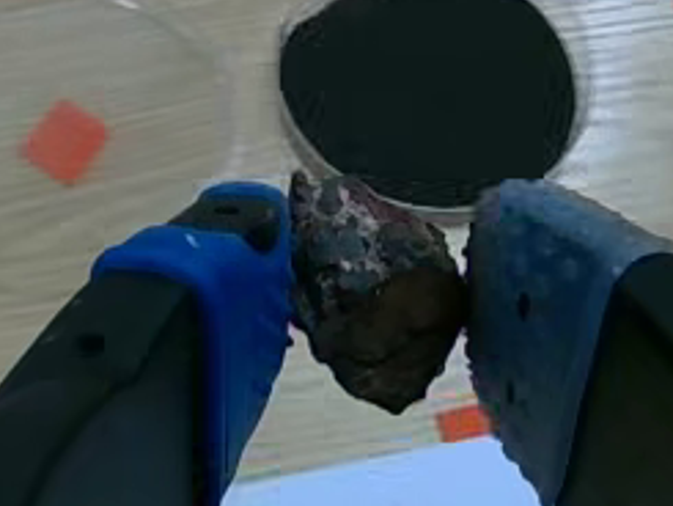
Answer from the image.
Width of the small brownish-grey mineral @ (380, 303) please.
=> 22 millimetres.
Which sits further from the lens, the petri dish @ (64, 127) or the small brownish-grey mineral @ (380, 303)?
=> The petri dish.
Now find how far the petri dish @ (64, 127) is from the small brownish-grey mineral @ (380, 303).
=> 181 millimetres.
